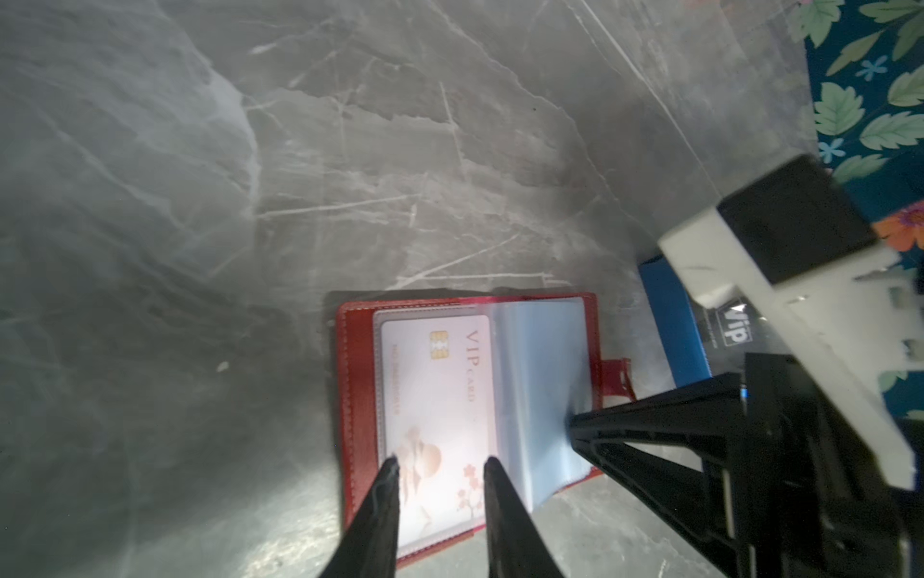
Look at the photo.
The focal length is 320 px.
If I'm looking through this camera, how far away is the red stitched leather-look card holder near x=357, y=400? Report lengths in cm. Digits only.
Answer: 13.3
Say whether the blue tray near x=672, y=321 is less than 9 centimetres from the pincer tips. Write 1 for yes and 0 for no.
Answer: 0
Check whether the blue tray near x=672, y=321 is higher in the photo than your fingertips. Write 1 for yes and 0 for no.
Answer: 1
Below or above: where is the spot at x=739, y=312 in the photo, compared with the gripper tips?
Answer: above
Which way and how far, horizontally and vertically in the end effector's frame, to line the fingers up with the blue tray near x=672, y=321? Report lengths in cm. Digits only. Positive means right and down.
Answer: (15.9, 3.6)
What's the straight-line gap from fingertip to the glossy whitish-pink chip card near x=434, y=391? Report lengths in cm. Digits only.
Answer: 5.4
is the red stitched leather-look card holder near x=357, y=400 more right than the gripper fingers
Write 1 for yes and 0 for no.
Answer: 0
